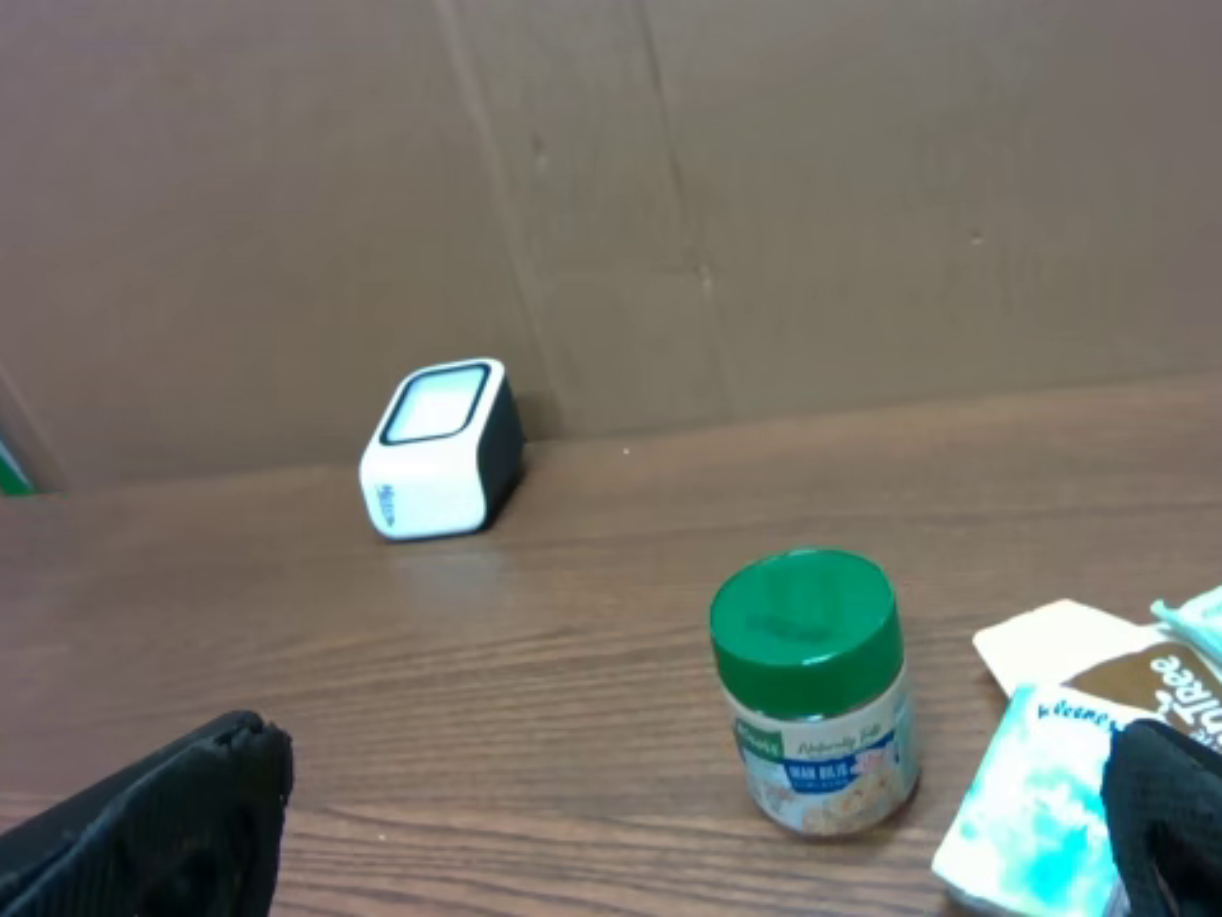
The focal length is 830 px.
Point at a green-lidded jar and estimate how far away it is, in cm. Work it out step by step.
Location: (803, 612)
Edge pixels: (791, 551), (842, 834)
Apparent size = sqrt((842 - 791)**2 + (834 - 551)**2) = 288 px
Real size ~ 10.0 cm
Depth = focal length * real size / apparent size = 830 * 10.0 / 288 = 28.8 cm
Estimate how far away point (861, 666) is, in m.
0.262
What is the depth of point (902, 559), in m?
0.442
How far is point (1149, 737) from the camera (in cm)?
8.7
